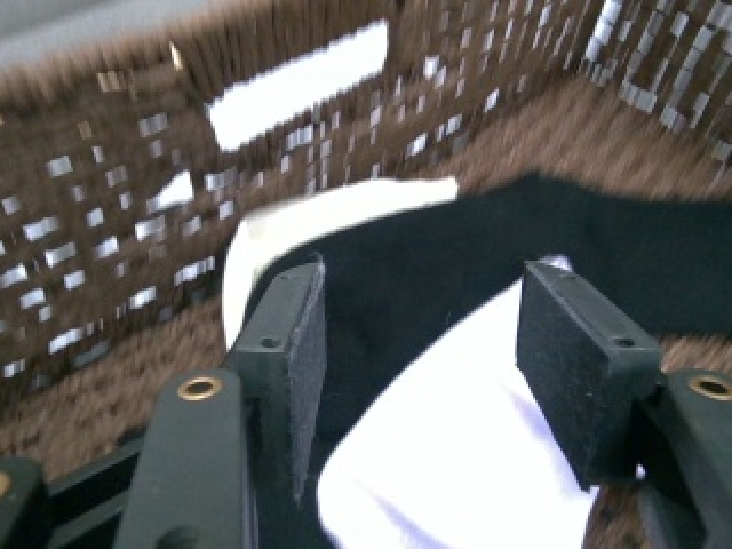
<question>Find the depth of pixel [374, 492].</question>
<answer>15.6 centimetres.</answer>
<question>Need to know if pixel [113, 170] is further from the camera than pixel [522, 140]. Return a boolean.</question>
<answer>False</answer>
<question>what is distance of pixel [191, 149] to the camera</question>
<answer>16.3 centimetres.</answer>
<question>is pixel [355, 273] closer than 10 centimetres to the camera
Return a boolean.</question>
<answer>False</answer>
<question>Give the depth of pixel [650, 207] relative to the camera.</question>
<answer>23.2 centimetres.</answer>
